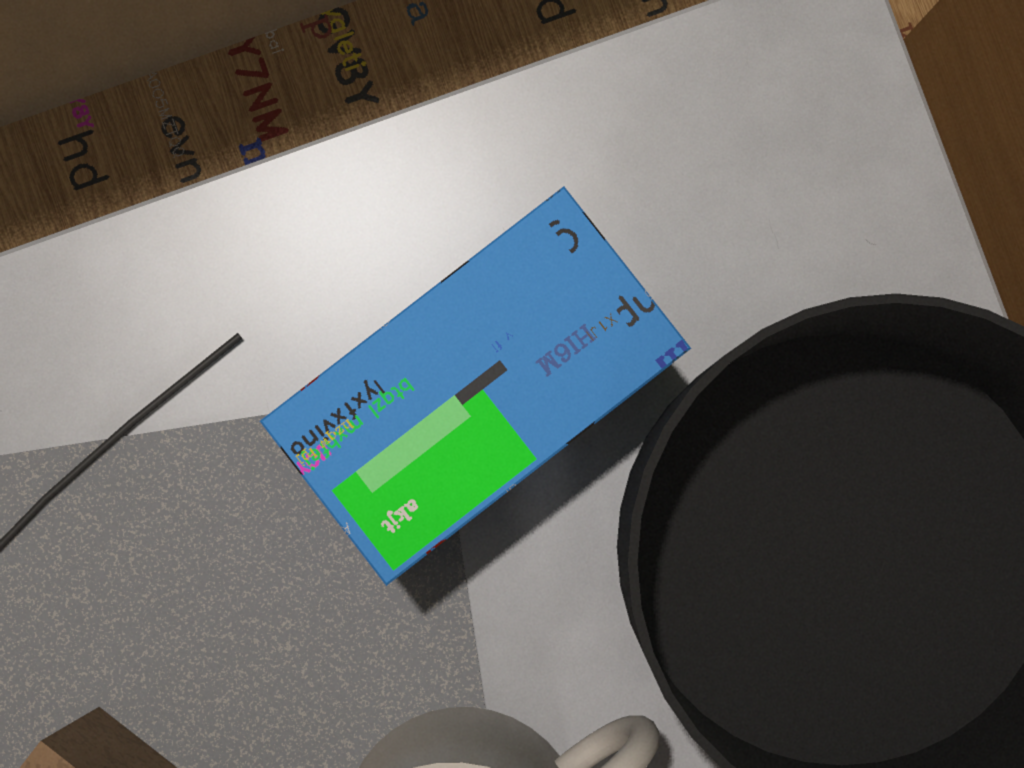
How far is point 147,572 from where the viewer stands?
60.5cm

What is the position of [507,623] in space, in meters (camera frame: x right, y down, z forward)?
(-0.002, 0.089, 0.605)

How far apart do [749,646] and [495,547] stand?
0.101 metres

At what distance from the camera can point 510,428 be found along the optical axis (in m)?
0.534

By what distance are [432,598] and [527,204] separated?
0.152m

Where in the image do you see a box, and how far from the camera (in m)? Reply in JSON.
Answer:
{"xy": [475, 385], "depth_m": 0.535}

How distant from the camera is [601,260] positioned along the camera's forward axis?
537 millimetres

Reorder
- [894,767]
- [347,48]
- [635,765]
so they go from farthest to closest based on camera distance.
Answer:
1. [347,48]
2. [894,767]
3. [635,765]

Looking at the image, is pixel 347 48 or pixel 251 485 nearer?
pixel 251 485

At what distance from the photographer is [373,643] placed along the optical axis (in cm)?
60.3

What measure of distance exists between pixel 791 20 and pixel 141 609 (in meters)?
0.329

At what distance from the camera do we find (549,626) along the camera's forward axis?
1.985 ft

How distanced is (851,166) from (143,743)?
340 mm

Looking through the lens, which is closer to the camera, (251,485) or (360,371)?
(360,371)

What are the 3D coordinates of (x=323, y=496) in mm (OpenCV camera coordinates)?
(-62, 37, 533)

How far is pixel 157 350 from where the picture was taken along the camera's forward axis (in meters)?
0.610

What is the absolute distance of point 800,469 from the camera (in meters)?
0.604

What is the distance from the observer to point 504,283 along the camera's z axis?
537 mm
